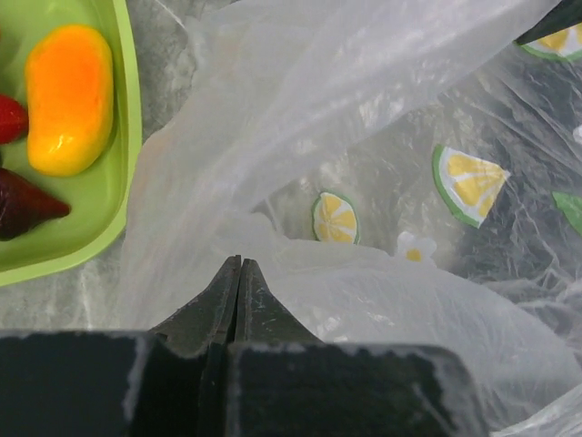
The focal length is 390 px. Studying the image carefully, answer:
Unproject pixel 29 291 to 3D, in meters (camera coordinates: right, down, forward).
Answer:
(-0.204, 0.057, 0.288)

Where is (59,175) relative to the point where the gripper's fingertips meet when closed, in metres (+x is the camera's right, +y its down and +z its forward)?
(-0.154, -0.051, 0.130)

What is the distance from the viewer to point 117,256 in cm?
31.1

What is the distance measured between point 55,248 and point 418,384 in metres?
0.320

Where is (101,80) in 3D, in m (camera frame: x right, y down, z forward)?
(-0.140, -0.102, 0.279)

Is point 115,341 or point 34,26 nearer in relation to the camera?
point 115,341

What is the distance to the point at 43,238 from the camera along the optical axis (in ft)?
0.953

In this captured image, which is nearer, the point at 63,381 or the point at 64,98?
the point at 63,381

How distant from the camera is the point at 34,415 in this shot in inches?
1.11

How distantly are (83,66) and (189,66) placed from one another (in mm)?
100

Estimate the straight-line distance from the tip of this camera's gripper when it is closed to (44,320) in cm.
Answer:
23.2

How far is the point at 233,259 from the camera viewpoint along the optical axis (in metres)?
0.138

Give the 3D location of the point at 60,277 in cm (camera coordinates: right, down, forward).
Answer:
(-18.3, 4.7, 29.6)

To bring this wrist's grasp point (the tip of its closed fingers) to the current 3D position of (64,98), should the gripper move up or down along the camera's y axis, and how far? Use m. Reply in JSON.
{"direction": "up", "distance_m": 0.103}

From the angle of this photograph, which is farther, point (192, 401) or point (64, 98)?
point (64, 98)

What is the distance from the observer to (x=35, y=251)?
284mm

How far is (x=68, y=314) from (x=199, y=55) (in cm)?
24.9

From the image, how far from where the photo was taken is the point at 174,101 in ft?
1.118

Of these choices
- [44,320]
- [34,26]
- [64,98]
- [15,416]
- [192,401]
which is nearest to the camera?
[15,416]

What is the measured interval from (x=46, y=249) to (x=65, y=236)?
0.017 metres

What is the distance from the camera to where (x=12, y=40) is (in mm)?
306

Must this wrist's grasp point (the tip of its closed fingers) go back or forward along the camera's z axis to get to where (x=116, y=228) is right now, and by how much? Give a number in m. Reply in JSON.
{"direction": "forward", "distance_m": 0.093}

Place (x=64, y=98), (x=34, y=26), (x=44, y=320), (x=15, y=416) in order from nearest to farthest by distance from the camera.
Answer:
(x=15, y=416) < (x=64, y=98) < (x=44, y=320) < (x=34, y=26)

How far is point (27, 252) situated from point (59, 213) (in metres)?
0.037

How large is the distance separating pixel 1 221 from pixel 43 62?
117mm

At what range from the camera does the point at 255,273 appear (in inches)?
4.81

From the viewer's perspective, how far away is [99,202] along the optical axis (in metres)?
0.310
